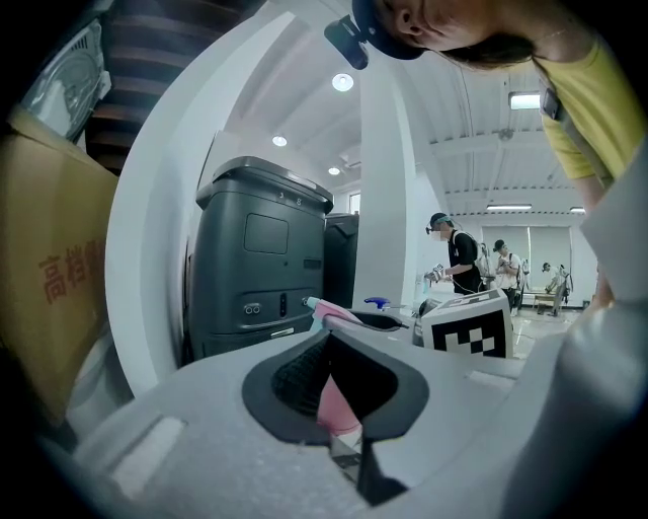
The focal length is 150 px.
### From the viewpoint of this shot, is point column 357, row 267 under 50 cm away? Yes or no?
no

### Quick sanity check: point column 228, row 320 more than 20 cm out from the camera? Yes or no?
yes

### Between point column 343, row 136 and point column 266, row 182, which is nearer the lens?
point column 266, row 182

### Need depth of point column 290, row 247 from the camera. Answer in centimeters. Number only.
55.7

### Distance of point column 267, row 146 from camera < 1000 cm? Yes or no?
yes

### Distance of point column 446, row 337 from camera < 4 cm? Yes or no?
no

